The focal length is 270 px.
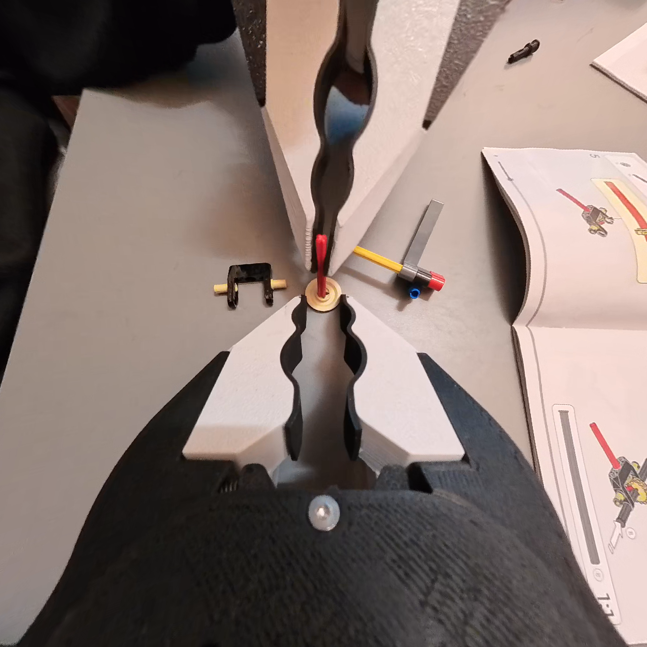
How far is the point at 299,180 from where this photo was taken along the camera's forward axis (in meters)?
0.106

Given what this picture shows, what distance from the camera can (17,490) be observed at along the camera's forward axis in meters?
0.128

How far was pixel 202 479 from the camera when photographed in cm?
5.8

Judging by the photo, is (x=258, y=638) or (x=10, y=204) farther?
(x=10, y=204)

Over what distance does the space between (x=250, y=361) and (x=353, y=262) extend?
3.86 inches

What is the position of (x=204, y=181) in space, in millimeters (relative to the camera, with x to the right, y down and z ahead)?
(-78, -93, 178)

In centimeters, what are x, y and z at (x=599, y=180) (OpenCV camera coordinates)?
(16.8, -8.7, 16.5)

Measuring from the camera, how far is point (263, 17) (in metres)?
0.091

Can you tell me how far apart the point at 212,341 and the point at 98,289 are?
0.246 ft

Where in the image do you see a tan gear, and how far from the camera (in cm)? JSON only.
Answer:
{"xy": [322, 297], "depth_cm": 14.9}

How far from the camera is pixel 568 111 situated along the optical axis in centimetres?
19.7

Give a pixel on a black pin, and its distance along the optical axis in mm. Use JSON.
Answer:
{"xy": [523, 51], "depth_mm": 206}

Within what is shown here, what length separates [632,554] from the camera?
122 millimetres

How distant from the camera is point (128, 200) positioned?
0.568 feet

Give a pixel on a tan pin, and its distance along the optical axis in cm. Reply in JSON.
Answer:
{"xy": [278, 284], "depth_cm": 15.3}

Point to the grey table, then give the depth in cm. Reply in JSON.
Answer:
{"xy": [157, 210], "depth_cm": 17.2}

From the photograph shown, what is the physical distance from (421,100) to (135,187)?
176 millimetres

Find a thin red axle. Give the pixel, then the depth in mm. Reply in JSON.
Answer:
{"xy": [320, 259], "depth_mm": 119}

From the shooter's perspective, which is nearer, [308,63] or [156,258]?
[308,63]

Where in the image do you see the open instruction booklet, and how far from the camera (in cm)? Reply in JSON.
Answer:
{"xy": [577, 280], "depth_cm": 14.0}

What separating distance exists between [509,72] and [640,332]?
0.679 ft

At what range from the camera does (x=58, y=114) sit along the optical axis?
0.219m

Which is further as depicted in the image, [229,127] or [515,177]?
[229,127]
